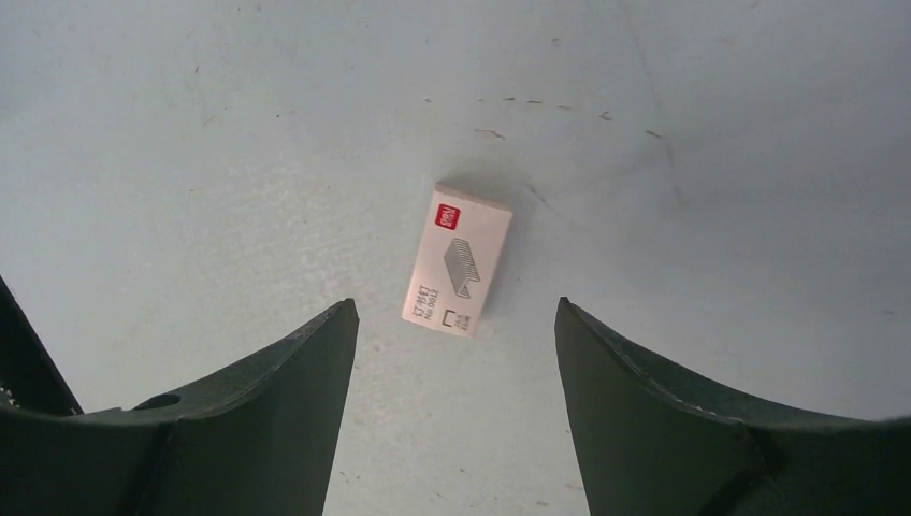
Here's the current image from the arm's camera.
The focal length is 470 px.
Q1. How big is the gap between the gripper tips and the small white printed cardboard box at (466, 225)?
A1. 37 mm

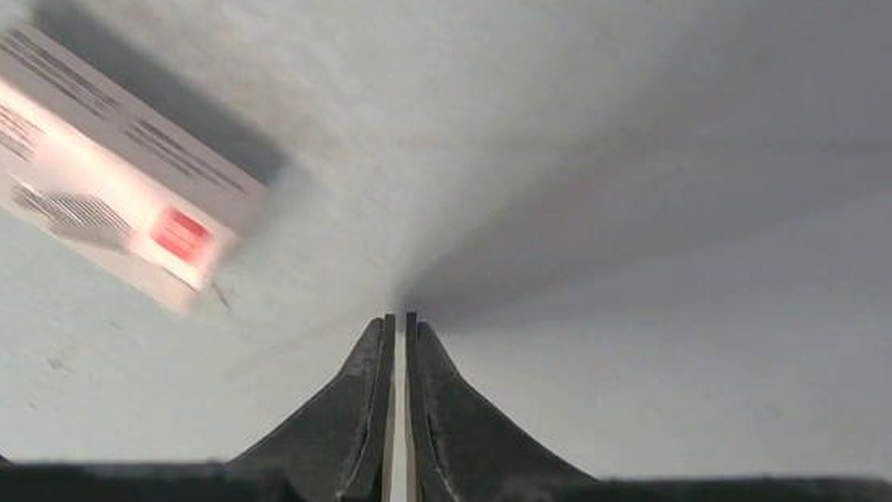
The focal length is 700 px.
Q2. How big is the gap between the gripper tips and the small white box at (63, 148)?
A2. 73 mm

